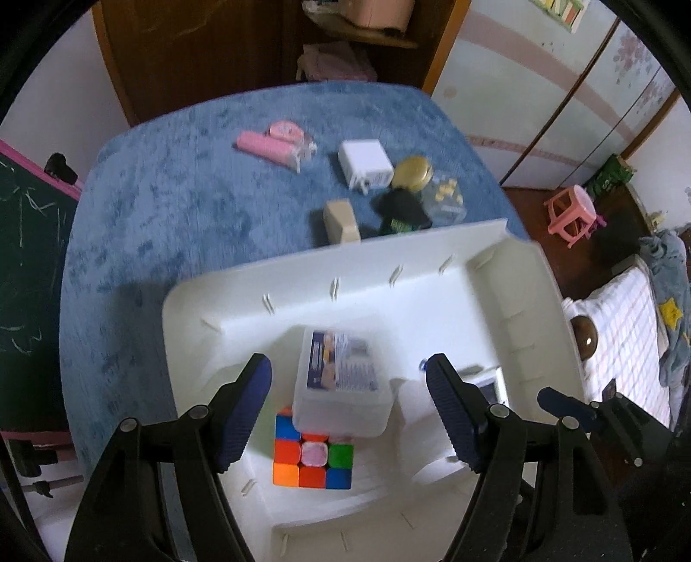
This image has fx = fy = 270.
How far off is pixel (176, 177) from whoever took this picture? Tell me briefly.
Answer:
Roughly 10.6 inches.
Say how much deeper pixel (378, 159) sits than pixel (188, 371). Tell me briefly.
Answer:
5.2 inches more distance.
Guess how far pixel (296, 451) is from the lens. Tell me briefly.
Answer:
Approximately 5.9 inches.
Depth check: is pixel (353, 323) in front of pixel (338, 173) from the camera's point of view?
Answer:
yep
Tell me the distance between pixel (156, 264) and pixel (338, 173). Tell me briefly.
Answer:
Close to 9.2 inches.
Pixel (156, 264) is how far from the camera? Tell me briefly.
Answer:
The depth is 9.1 inches.
